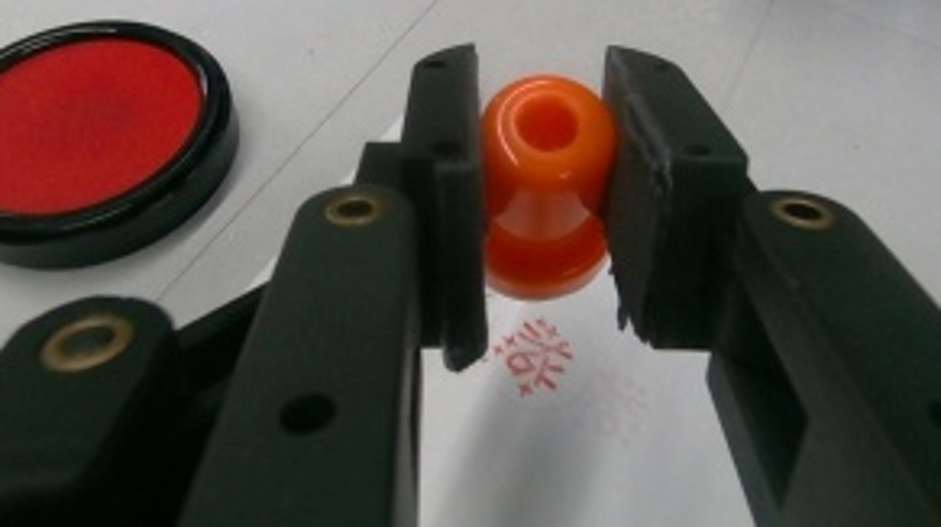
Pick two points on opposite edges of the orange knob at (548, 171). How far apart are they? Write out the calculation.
Real span ≈ 3.2 cm
Opposite edges: (548, 75), (548, 295)
Span in pixels = 295 - 75 = 220 px
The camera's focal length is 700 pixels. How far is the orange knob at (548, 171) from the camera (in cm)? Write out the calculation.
Depth = focal length × real span / span in pixels = 700 × 3.2 / 220 = 10.2 cm
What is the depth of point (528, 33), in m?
0.210
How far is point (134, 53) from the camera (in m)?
0.179
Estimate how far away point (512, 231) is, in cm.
10.2
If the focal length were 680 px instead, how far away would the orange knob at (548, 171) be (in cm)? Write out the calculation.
Depth = focal length × real span / span in pixels = 680 × 3.2 / 220 = 9.9 cm
